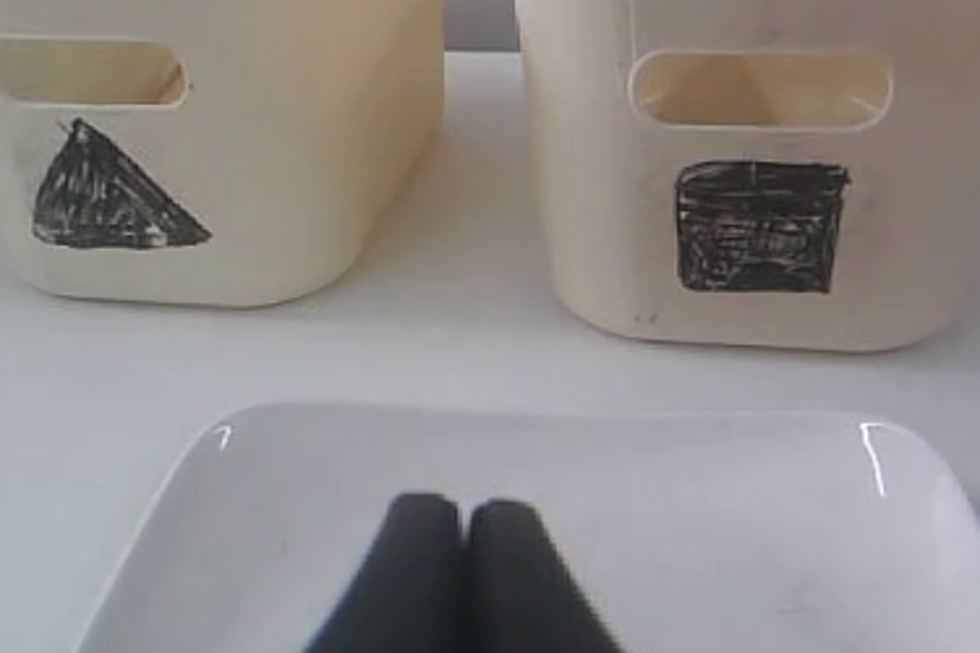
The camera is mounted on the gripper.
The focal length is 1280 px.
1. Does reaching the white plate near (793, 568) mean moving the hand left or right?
Right
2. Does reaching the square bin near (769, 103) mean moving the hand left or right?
Right
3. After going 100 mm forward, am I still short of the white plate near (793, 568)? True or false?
True
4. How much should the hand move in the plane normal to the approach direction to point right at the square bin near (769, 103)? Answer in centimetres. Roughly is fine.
Right 11 cm, then down 4 cm
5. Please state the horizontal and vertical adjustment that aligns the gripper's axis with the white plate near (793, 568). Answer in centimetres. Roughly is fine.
Right 9 cm, then down 14 cm
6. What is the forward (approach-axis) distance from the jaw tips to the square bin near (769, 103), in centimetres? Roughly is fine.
34 cm
